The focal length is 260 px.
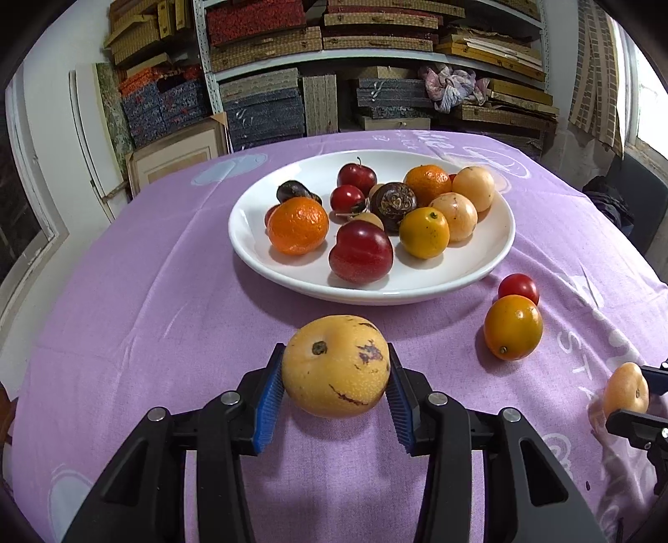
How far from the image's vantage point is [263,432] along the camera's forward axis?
0.070 meters

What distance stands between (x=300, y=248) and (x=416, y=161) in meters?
0.209

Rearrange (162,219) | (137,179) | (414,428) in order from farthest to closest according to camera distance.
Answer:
(137,179) → (162,219) → (414,428)

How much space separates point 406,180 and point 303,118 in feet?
3.770

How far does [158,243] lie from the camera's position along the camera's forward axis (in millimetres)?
273

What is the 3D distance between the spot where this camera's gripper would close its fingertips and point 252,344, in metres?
0.062

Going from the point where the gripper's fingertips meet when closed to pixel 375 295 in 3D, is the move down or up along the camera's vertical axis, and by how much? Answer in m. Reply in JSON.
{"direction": "up", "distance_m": 0.029}

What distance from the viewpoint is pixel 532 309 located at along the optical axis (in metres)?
0.114

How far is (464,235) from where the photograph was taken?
185 mm

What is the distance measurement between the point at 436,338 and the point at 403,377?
0.071 metres

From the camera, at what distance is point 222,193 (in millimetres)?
351

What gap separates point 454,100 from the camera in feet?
2.908

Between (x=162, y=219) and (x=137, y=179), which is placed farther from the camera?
(x=137, y=179)

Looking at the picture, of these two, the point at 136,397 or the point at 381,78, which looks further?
the point at 381,78

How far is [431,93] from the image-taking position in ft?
3.048

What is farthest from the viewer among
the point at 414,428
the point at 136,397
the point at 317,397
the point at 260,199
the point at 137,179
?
the point at 137,179

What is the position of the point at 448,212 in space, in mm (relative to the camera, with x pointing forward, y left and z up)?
(181, -88, 56)

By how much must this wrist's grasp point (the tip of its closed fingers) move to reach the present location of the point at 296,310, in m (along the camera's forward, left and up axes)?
(0.046, 0.026, 0.016)

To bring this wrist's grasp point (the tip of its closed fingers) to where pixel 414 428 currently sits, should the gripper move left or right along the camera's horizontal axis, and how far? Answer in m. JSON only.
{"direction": "right", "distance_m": 0.025}

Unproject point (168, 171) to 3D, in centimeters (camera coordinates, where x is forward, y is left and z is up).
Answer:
(103.9, 87.1, 58.8)

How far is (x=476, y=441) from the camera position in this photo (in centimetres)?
6.3

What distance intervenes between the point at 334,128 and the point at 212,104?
0.648 metres

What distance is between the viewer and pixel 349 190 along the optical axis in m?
0.221

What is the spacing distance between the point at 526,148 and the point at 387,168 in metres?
1.432

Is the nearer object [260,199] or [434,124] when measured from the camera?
[260,199]

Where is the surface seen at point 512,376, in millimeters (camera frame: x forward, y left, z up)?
(122, -109, -56)

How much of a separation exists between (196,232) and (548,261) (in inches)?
14.88
